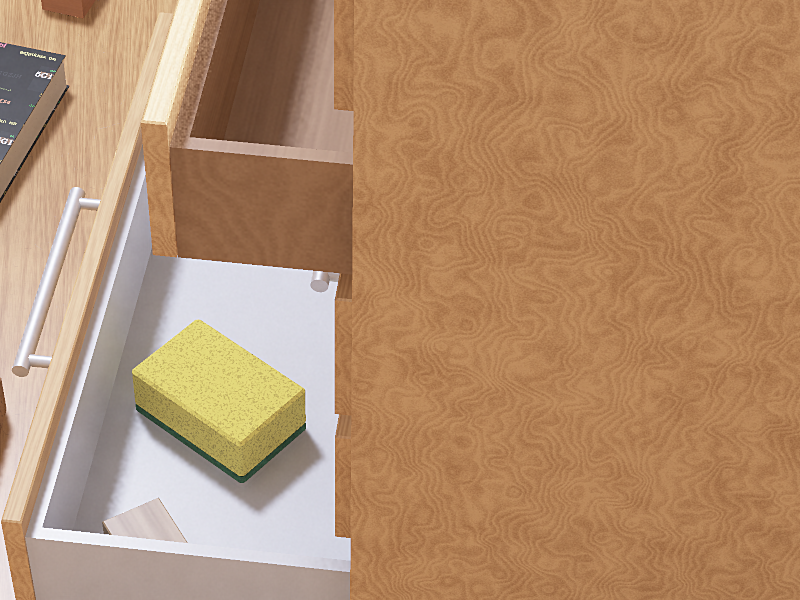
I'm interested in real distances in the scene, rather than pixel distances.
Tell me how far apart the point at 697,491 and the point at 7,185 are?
664 mm

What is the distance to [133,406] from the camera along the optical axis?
137.7 centimetres

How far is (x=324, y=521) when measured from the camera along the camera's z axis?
131.6 cm

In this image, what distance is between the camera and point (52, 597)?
1.26 metres

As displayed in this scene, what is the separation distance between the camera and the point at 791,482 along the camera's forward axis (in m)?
1.06

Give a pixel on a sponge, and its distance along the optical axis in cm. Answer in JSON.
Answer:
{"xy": [219, 400], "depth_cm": 133.0}

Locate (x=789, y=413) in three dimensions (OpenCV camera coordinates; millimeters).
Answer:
(190, 55, 1027)

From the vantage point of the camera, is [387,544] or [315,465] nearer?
[387,544]

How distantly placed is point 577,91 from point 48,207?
71.4 centimetres

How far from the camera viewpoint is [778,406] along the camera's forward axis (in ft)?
3.36

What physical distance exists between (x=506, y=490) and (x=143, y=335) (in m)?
0.40

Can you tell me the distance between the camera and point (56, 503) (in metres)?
1.25

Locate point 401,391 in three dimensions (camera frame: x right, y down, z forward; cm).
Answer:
(0.1, 4.6, 104.9)

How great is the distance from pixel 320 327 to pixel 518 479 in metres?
0.37

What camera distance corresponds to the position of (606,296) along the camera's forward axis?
0.98m

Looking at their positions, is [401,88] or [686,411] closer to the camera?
[401,88]

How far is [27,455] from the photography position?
123.7 cm
